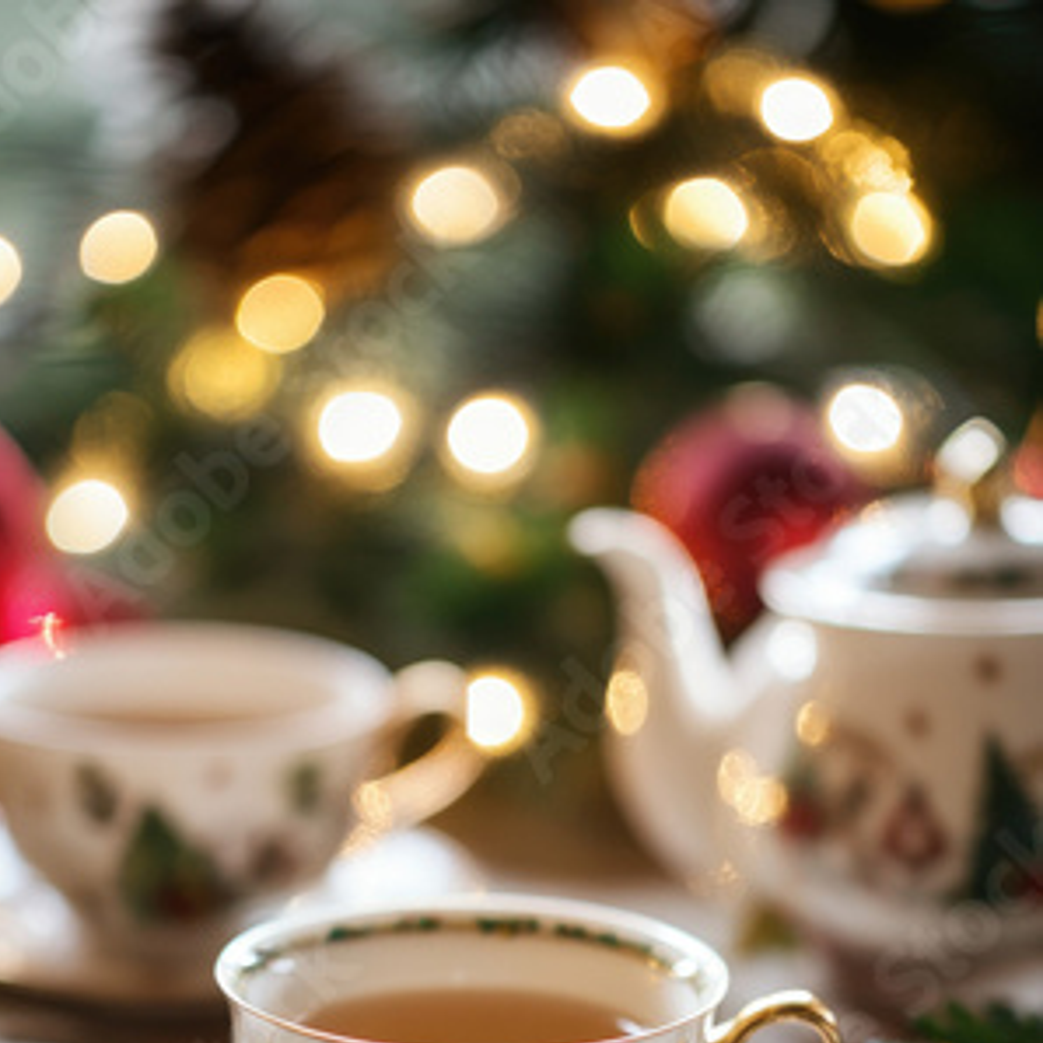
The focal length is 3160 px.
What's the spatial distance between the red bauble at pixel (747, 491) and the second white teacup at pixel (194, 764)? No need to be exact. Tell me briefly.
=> Roughly 18 centimetres in a straight line.
